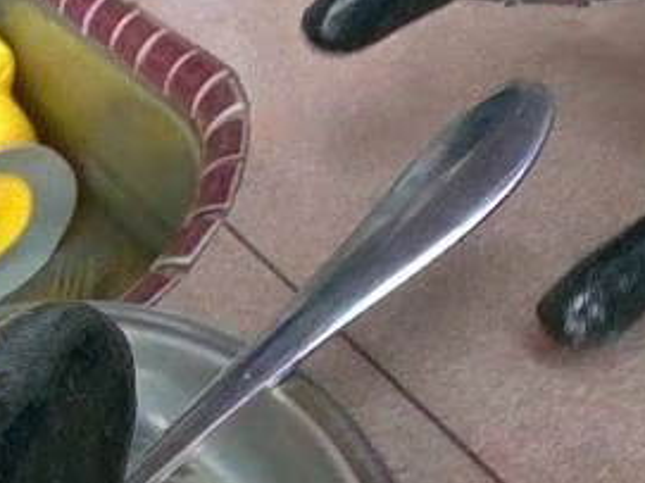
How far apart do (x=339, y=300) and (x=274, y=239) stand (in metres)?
0.070

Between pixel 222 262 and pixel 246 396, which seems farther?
pixel 222 262

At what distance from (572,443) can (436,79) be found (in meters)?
0.125

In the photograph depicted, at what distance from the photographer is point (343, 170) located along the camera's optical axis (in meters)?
0.244

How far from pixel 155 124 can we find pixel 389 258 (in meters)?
0.177

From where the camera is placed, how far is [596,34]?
0.273m

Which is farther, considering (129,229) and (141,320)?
(129,229)

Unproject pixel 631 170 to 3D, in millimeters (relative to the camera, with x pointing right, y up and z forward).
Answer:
(73, 17, 226)

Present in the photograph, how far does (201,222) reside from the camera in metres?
0.239

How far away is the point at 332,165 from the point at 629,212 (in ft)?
0.244

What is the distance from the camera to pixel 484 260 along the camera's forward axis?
0.212 metres

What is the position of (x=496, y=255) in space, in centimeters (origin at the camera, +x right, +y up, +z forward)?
(3.9, -0.3, 21.3)

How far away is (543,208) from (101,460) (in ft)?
0.497

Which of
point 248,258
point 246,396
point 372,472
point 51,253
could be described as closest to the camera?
point 372,472

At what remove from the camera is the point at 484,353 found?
0.193 metres

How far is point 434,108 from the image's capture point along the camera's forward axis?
0.257 m

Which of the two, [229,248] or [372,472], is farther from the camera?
[229,248]

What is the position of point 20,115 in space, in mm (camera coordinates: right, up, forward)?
(-136, 57, 445)

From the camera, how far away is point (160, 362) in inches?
7.00

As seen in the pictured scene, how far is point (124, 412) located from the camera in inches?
3.88

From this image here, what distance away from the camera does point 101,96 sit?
35.8cm

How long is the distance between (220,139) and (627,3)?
125 millimetres

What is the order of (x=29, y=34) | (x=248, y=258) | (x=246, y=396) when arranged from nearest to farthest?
1. (x=246, y=396)
2. (x=248, y=258)
3. (x=29, y=34)
